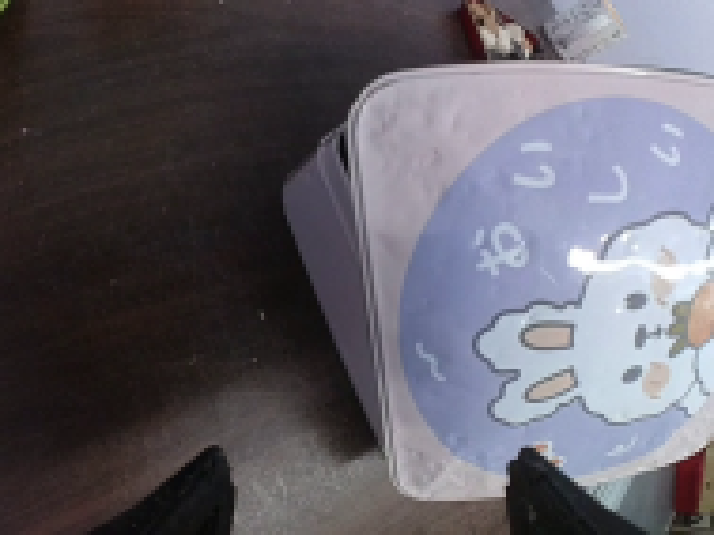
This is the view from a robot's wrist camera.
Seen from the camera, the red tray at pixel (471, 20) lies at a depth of 31.4 centimeters.
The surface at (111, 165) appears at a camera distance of 14.1 centimeters.
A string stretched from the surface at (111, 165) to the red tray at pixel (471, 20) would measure 35.7 centimeters.
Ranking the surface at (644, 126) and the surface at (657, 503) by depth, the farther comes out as the surface at (657, 503).
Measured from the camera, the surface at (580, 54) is 45.7 centimeters away.
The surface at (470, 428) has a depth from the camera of 13.5 centimeters.
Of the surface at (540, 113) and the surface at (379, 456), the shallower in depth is the surface at (540, 113).
